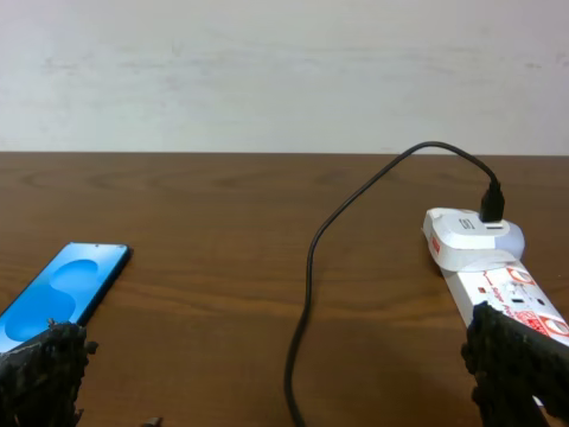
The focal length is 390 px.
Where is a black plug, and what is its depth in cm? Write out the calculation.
Position in the image: (492, 203)
Endpoints: (490, 222), (495, 182)
Span in pixels = √((495 - 490)² + (222 - 182)²) = 40 px
Actual span ≈ 3.4 cm
Depth = focal length × actual span / span in pixels = 390 × 3.4 / 40 = 33.1 cm
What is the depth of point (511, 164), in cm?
54.7
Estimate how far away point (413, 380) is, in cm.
26.8
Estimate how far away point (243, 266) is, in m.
0.382
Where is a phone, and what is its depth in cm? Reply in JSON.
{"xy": [65, 292], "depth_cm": 34.6}
